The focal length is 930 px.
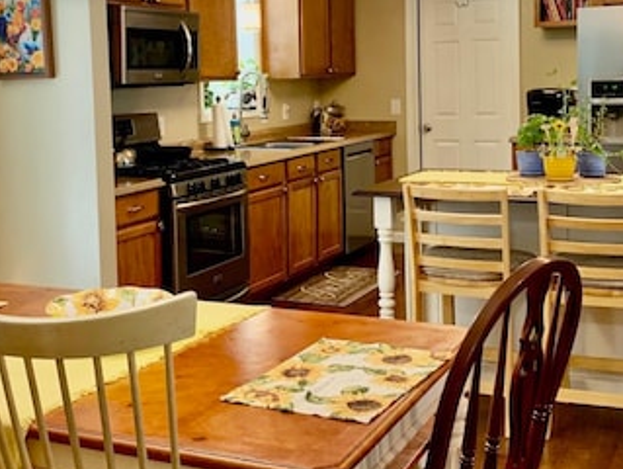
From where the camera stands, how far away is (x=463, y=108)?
23.0 feet

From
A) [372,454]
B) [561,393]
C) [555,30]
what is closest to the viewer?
[372,454]

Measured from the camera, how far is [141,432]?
1398mm

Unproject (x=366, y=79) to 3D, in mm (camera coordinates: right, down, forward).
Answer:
(431, -1224, 7236)

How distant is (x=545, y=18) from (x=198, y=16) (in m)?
2.65

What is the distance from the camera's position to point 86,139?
13.1 feet

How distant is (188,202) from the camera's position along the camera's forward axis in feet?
15.2

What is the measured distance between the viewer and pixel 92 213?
13.2 ft

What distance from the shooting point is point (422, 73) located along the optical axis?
23.3 feet

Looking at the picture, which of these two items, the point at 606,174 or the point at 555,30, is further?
the point at 555,30

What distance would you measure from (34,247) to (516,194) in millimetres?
2159

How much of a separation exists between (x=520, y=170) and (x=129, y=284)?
1820 millimetres

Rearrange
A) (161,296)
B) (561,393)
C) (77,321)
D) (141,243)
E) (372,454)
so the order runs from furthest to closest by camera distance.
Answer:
(141,243) > (561,393) > (161,296) > (372,454) > (77,321)

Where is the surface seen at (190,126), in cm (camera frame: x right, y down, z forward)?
(-75, -67, 567)

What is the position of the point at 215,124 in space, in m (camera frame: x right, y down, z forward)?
(-0.59, -0.69, 5.71)

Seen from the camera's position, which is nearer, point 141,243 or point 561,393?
point 561,393

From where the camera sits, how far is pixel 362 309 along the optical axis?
5.22 meters

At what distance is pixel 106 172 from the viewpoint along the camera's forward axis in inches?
160

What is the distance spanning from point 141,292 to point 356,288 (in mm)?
3576

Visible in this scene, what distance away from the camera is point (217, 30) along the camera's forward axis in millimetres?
5354

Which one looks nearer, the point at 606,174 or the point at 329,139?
the point at 606,174

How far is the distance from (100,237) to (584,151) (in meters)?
2.07

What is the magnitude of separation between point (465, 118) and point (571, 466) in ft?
13.6
